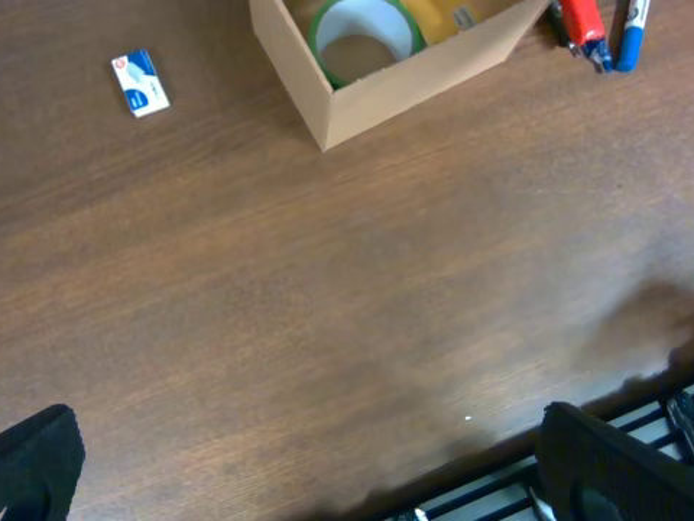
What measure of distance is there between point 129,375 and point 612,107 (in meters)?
0.483

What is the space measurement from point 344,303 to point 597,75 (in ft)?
1.034

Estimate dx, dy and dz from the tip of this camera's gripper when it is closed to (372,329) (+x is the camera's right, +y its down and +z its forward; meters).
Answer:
(0.027, 0.023, 0.296)

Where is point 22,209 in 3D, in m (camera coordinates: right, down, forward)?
(-0.275, -0.044, 0.377)

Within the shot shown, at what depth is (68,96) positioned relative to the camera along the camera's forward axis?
0.396 metres

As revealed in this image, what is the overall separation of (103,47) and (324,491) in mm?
426

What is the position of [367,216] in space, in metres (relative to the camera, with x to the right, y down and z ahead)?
(0.017, -0.038, 0.405)

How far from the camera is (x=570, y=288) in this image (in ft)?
1.351

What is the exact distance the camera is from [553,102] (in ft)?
1.435

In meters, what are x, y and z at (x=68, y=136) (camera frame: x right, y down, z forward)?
(-0.242, -0.107, 0.390)

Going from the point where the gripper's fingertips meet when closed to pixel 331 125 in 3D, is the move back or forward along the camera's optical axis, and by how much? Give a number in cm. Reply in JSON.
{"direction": "forward", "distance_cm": 26.6}

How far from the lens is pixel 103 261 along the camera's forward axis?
37.7 cm

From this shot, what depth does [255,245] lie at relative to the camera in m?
0.392

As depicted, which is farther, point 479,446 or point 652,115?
point 652,115

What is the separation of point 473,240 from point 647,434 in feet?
0.659

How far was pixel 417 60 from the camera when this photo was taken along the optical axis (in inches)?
12.89

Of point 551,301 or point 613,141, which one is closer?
point 551,301

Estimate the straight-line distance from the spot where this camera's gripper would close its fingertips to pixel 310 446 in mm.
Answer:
300

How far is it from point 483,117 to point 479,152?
0.033 meters

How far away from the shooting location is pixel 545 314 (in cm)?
40.6

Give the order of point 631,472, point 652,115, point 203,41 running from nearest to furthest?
point 631,472 < point 203,41 < point 652,115

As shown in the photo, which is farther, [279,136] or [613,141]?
[613,141]

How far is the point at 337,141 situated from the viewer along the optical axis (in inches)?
15.90

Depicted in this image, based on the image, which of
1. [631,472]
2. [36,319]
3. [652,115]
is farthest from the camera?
[652,115]

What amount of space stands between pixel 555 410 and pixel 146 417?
0.349 metres

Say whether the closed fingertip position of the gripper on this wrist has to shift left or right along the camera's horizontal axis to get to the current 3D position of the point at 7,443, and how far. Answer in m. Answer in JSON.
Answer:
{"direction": "left", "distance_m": 0.047}

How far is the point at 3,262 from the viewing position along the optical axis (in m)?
0.369
